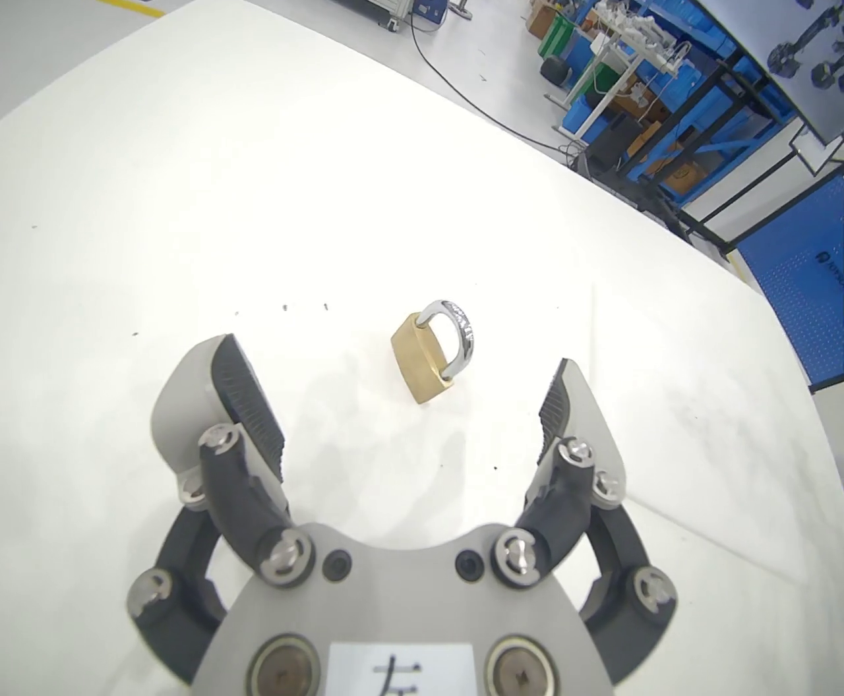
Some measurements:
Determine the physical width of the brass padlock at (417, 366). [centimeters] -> 4
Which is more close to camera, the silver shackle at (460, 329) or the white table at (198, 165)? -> silver shackle
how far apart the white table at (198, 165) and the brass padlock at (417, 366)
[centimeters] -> 19
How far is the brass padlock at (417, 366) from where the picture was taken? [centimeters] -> 18
